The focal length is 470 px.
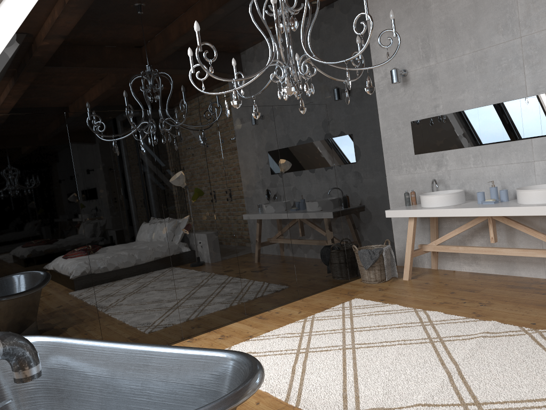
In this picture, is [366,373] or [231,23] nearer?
[366,373]

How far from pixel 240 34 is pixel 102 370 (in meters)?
3.30

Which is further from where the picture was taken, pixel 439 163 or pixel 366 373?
pixel 439 163

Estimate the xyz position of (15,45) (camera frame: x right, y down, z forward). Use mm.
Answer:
(-1849, -1144, 3399)

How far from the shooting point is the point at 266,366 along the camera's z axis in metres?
3.28

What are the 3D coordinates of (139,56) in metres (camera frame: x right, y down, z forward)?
(-1.11, -1.24, 3.95)

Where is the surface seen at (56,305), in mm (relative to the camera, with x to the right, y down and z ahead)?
(-1604, 746, 3507)

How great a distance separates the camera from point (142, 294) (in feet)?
12.8

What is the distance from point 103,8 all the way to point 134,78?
1.90 ft

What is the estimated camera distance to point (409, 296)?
4.48 meters

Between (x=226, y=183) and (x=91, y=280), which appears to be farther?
(x=226, y=183)

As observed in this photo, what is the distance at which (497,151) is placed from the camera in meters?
4.61

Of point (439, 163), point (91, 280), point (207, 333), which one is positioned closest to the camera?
point (91, 280)

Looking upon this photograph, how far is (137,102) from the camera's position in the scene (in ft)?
12.9

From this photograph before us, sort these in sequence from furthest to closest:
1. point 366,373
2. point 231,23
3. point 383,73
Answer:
1. point 383,73
2. point 231,23
3. point 366,373

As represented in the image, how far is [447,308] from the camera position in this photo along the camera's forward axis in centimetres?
397

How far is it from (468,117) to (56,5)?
3866 mm

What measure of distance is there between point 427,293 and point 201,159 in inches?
96.9

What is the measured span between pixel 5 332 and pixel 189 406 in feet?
2.82

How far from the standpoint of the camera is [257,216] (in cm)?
460

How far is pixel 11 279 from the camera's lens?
3341 mm

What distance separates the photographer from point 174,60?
13.6 feet

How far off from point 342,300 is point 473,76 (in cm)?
257
